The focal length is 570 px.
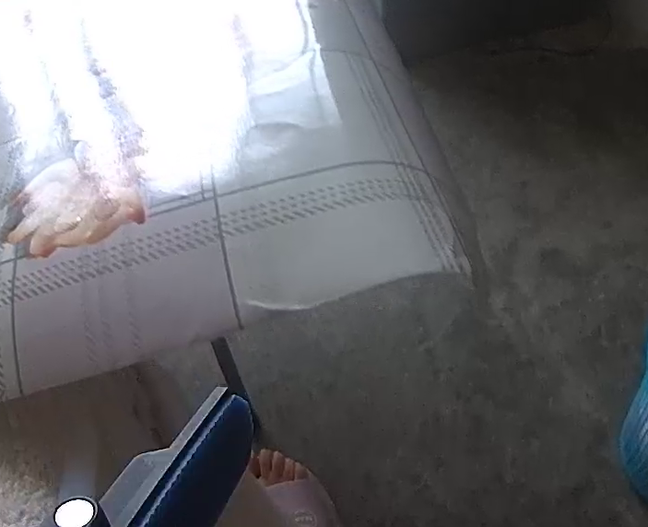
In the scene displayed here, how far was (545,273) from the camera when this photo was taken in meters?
0.746

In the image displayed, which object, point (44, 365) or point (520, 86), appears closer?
point (44, 365)

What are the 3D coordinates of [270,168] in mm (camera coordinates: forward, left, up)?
(242, 24, 40)

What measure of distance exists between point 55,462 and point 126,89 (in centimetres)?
20.0

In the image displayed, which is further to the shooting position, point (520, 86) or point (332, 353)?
point (520, 86)

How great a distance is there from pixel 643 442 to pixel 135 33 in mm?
572

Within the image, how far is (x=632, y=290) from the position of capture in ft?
2.323

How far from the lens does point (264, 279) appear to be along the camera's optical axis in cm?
20.8

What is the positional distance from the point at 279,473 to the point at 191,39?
0.441 m

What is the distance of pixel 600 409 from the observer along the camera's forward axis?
0.614m

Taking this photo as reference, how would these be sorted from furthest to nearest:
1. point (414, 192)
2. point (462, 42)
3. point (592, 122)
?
point (462, 42) → point (592, 122) → point (414, 192)

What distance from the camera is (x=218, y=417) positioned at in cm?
10.6

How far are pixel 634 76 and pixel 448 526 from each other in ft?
3.205

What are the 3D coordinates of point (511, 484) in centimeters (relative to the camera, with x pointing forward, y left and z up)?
(58.0, -19.8, -25.2)

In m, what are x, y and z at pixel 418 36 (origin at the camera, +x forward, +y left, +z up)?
(1.042, -0.170, 0.446)

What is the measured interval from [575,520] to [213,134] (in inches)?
21.64

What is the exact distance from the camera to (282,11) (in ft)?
1.082

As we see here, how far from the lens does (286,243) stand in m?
0.216

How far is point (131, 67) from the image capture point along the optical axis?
312mm

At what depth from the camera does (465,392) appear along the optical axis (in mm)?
658

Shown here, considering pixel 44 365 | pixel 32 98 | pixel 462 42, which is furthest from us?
pixel 462 42

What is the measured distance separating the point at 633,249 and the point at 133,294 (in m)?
0.759
